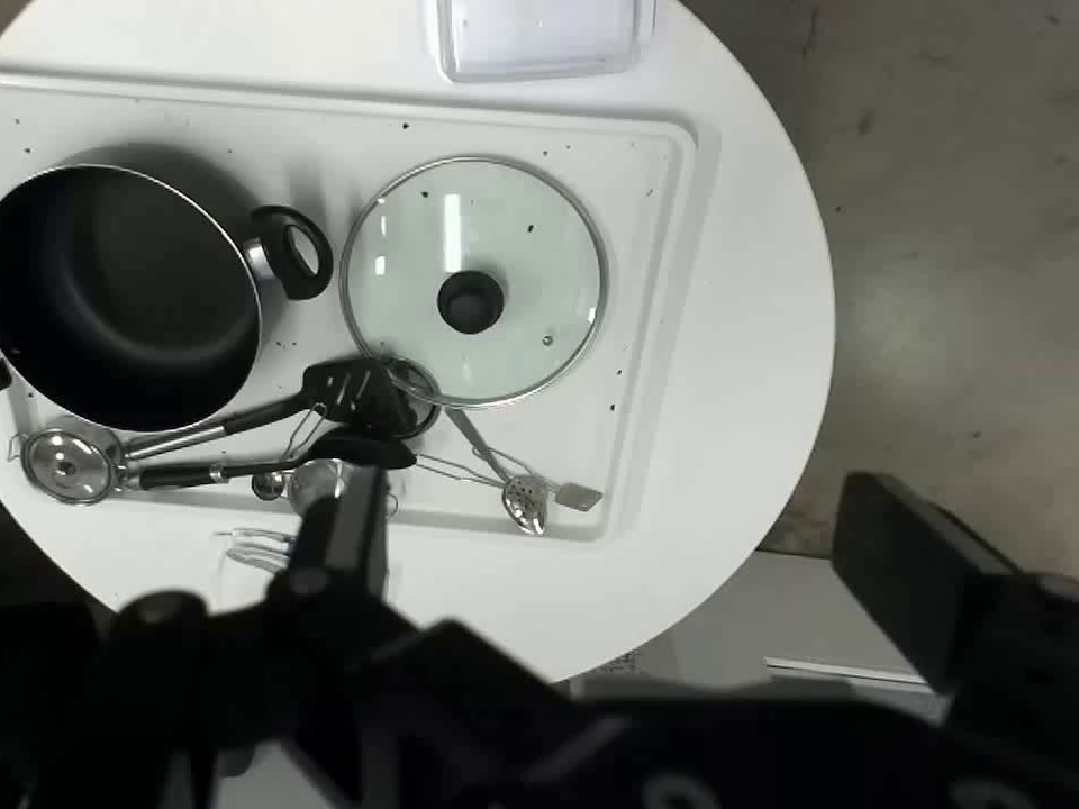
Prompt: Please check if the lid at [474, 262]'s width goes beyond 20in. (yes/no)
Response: No.

